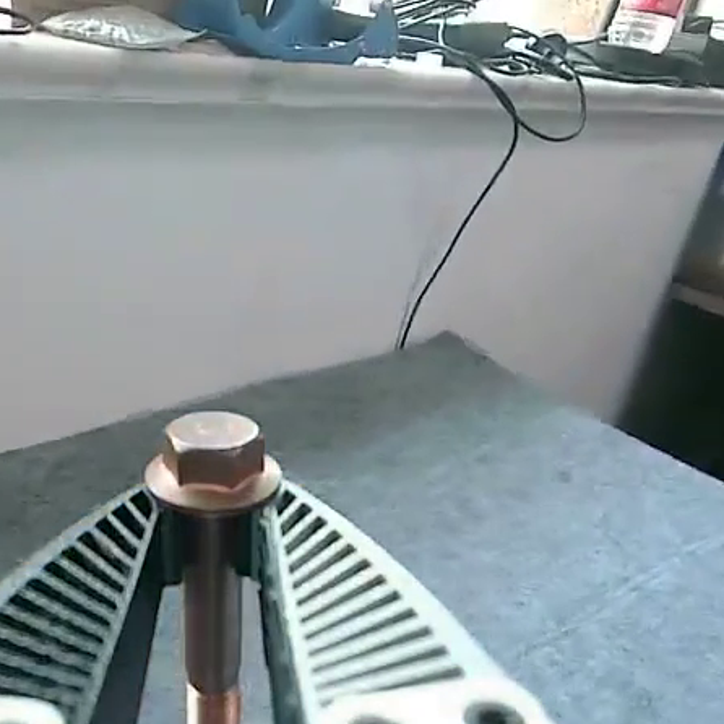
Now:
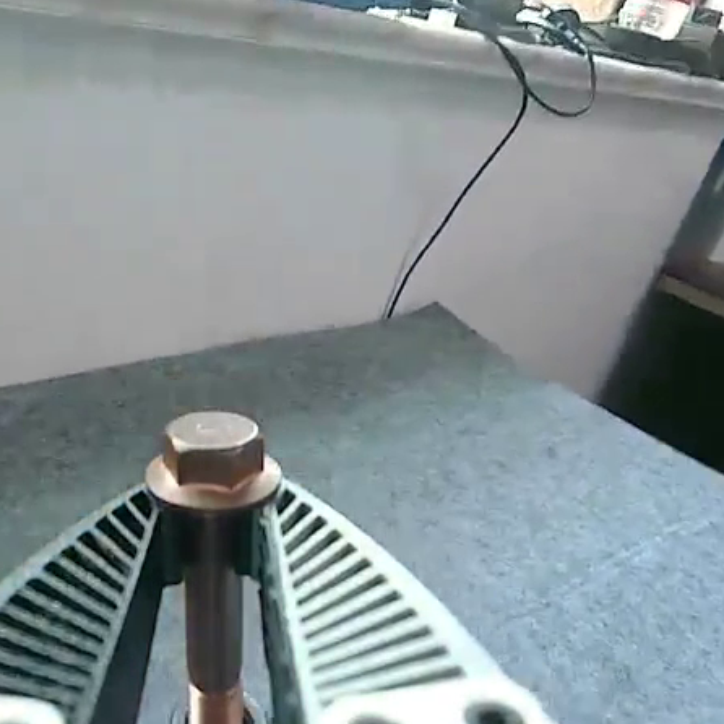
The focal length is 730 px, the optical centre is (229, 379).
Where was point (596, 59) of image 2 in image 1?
[585, 81]
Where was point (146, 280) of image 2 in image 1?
[163, 332]
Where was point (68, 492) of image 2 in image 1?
hidden
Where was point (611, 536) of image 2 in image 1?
[627, 560]
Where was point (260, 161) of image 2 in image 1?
[266, 213]
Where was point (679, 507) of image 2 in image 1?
[695, 525]
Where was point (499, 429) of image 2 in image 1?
[514, 455]
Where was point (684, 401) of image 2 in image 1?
[705, 406]
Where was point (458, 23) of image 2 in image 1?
[445, 63]
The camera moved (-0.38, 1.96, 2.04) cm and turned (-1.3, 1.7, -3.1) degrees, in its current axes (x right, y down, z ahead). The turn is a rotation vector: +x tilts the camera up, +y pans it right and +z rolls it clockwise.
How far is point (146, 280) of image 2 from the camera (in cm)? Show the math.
Match in image 1: (163, 332)
Lens distortion: small
With the camera's turn undone = (163, 332) rotated by (1.3, -1.7, 3.1) degrees = (144, 311)
Disparity in y = 311 - 280 = 31 px
Pixels from centre = 311 - 379 = -68 px
Depth = (focal length · move down - pixels from centre · move ahead) / disparity = (730 · 1.96 - (-68) · 2.04) / 31 = (1430.8 - (-138.72)) / 31 = 1569.52 / 31 = 50.6 cm
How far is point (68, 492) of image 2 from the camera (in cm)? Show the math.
Match in image 1: hidden, so can't triangulate
Depth by eye ≈ 40.7 cm
